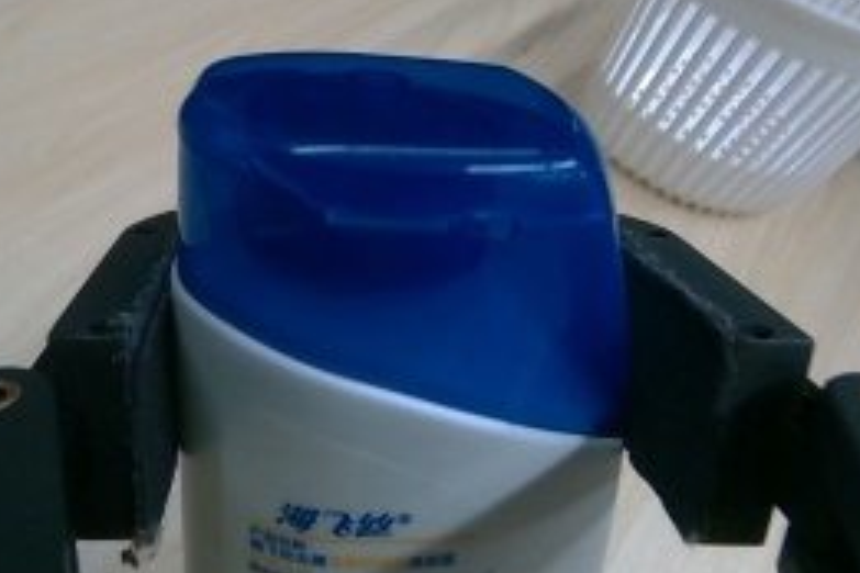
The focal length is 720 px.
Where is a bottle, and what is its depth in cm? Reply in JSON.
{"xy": [400, 298], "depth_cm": 7.0}
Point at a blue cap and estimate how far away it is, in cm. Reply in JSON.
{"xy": [400, 245], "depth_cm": 7.0}
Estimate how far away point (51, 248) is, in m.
0.24
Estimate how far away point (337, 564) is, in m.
0.08
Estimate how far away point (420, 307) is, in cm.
7.1
